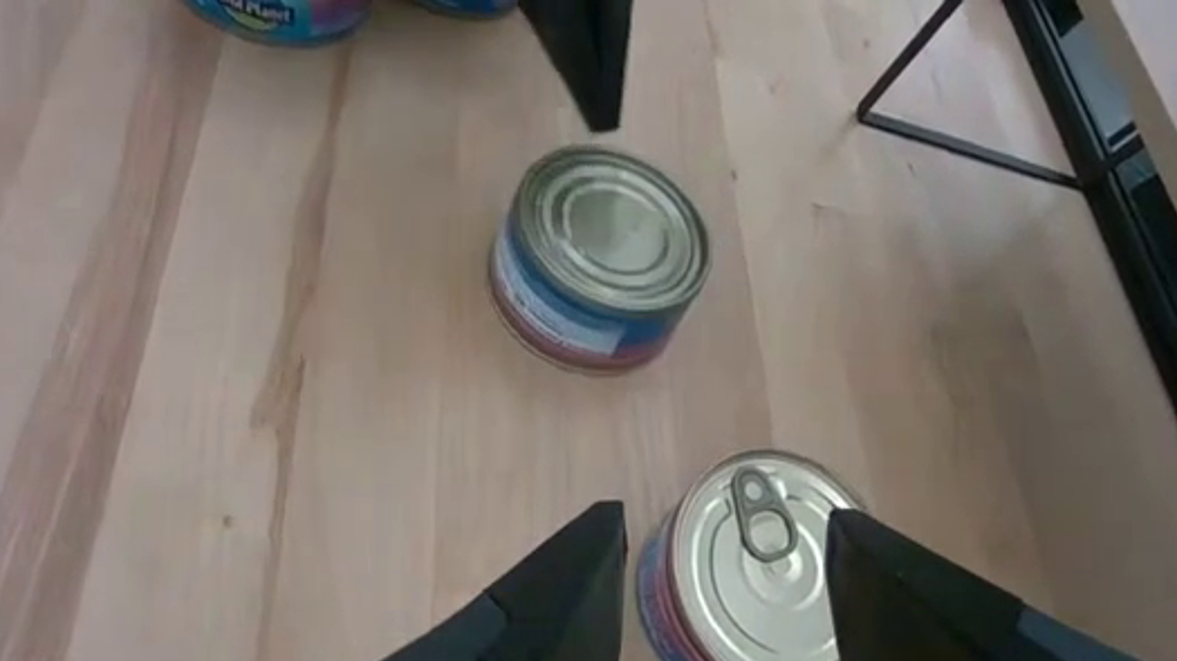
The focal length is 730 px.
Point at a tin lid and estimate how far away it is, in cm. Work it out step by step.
Position in the image: (608, 222)
Opposite edges: (517, 205), (707, 255)
Size in pixels = √((707 − 517)² + (255 − 205)²) = 196 px
Physical size ≈ 7.6 cm
Depth = focal length × physical size ÷ size in pixels = 730 × 7.6 ÷ 196 = 28.3 cm
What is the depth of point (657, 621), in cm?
24.5
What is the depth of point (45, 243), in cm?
23.4
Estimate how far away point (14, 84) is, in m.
0.25
